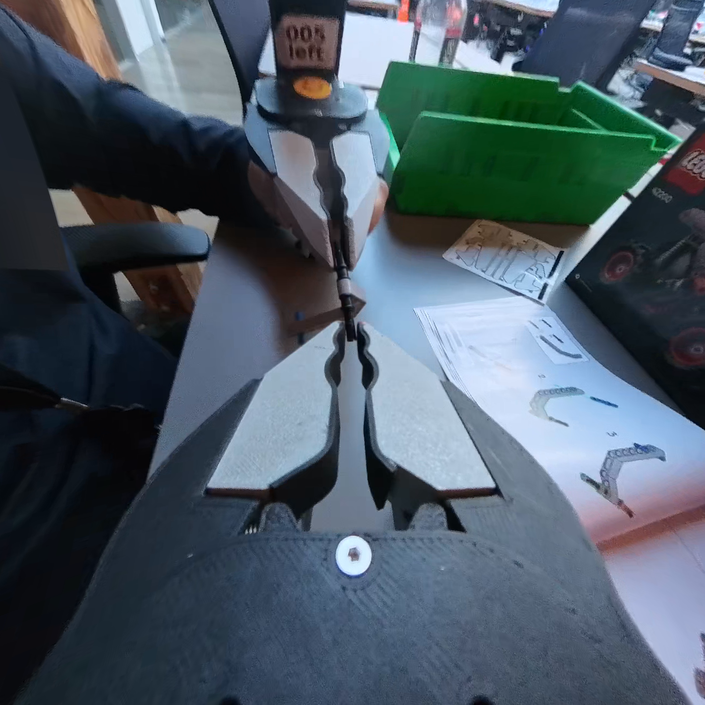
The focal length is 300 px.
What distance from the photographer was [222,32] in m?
0.871

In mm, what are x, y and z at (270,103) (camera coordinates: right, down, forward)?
(-52, -159, 189)

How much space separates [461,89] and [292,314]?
428mm

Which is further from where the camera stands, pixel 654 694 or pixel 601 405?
pixel 601 405

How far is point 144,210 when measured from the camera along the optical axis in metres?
0.860

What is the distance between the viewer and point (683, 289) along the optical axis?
22.0cm

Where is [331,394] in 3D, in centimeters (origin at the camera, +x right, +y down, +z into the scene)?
(-0.7, 1.3, 9.1)

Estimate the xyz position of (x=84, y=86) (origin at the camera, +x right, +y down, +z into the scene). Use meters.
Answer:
(-0.237, -0.236, 0.262)

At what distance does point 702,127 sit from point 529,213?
0.553 ft

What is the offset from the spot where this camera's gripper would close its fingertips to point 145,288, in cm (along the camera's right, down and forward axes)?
(-72.8, -21.2, 88.7)

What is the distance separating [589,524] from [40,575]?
0.324 meters

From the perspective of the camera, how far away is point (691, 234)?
8.37 inches

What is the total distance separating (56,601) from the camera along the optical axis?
19.8 cm

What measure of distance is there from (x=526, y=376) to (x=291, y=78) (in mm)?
274

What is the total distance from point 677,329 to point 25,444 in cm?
45.3

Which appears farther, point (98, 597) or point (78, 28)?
point (78, 28)

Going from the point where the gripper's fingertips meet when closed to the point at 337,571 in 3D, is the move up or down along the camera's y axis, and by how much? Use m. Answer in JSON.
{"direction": "down", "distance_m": 0.050}

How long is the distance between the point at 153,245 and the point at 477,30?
528.4 centimetres

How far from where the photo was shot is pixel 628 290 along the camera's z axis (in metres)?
0.256

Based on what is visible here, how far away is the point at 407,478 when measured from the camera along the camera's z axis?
2.64 inches

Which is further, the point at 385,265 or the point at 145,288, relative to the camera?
the point at 145,288

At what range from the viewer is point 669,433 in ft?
0.598

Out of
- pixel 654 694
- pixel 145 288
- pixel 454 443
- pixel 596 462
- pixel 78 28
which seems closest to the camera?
pixel 654 694

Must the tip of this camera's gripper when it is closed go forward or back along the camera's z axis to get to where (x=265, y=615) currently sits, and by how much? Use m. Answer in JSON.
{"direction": "back", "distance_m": 0.110}

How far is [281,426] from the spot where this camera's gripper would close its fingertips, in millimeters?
83

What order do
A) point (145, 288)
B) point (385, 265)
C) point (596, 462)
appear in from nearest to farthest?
1. point (596, 462)
2. point (385, 265)
3. point (145, 288)

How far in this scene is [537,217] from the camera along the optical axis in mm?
375
